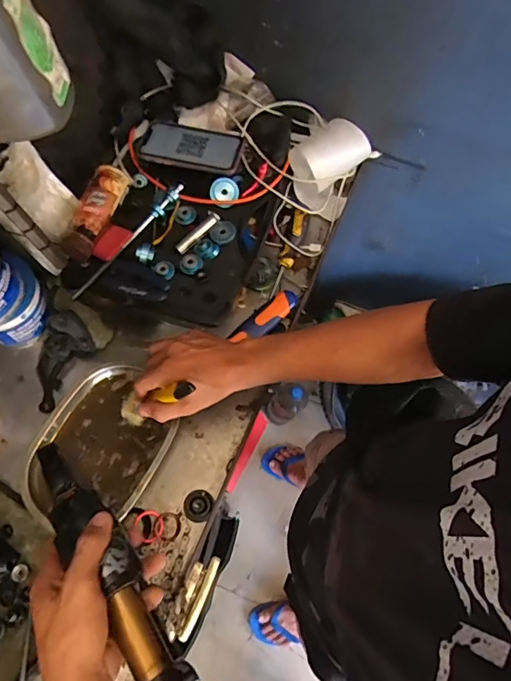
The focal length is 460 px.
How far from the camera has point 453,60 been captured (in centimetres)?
58.0

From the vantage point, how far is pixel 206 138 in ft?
2.270

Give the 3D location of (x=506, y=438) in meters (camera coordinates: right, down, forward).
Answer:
(0.143, 0.056, 0.260)

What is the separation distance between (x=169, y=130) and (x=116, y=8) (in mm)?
160

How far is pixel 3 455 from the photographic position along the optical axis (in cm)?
61.3

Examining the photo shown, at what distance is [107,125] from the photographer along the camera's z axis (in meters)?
0.740

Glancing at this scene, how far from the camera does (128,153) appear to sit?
72.7 centimetres

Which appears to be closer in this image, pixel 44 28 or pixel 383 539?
pixel 44 28

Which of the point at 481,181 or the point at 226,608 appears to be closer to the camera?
the point at 481,181

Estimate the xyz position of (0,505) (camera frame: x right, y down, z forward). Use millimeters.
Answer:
(-319, 207, 588)

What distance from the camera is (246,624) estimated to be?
4.146ft

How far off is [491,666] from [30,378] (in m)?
0.640

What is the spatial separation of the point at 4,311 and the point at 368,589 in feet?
1.627

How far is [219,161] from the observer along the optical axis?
26.68 inches

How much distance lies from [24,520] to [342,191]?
2.198 feet

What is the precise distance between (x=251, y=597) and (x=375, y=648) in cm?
109.6

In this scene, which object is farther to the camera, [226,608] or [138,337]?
[226,608]

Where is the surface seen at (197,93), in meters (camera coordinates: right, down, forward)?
(-0.087, -0.369, 0.693)

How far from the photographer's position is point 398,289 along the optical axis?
3.724 ft

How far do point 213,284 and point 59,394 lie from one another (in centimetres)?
26.5

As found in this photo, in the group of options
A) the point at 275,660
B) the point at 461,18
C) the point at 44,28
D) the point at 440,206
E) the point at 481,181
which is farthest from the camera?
the point at 275,660

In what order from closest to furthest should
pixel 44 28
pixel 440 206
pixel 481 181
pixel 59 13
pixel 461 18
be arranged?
pixel 44 28 → pixel 461 18 → pixel 59 13 → pixel 481 181 → pixel 440 206

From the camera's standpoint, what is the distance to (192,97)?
69.7cm
